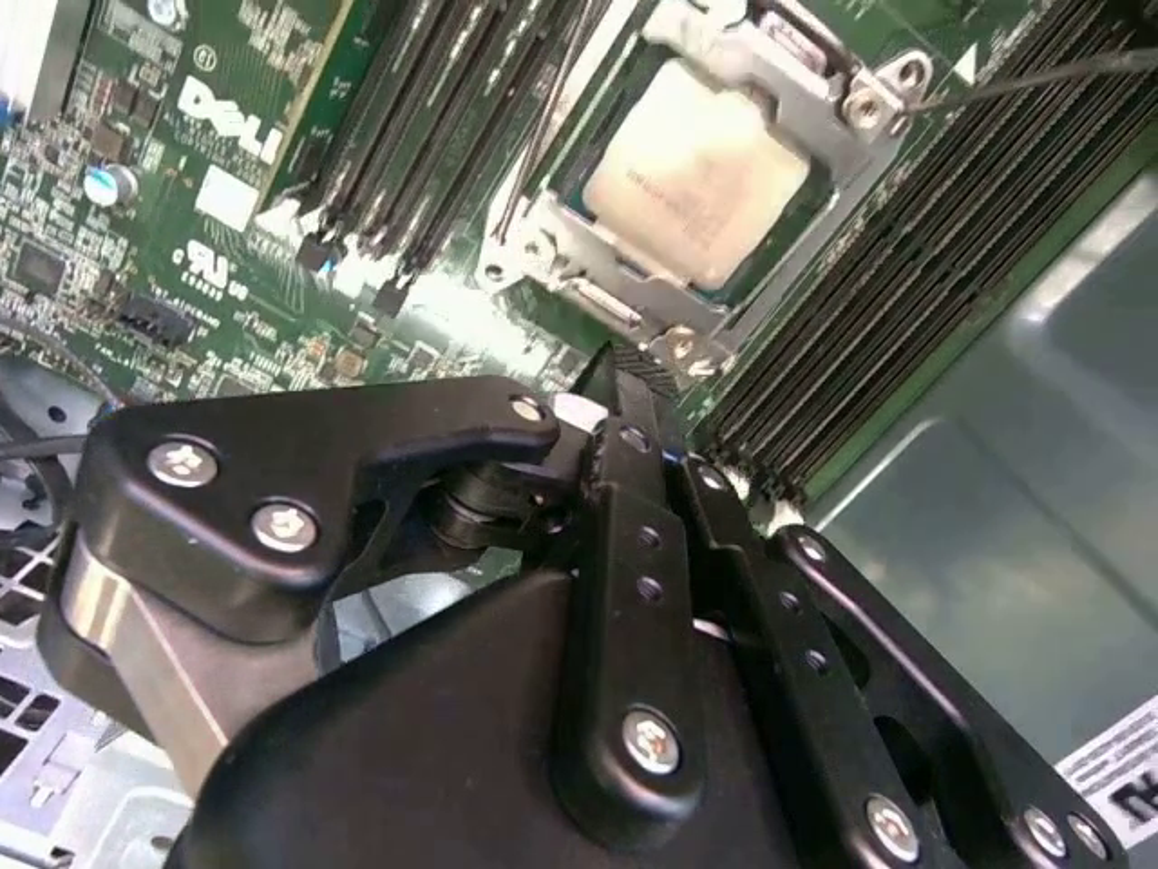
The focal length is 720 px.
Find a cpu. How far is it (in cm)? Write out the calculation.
Pixel: (697, 171)
Edges: (642, 250), (750, 100)
Apparent size = sqrt((750 - 642)**2 + (250 - 100)**2) = 185 px
Actual size ~ 4.2 cm
Distance = focal length * actual size / apparent size = 720 * 4.2 / 185 = 16.3 cm
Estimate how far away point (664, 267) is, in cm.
18.2
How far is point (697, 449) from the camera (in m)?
0.21
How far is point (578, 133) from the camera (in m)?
0.17
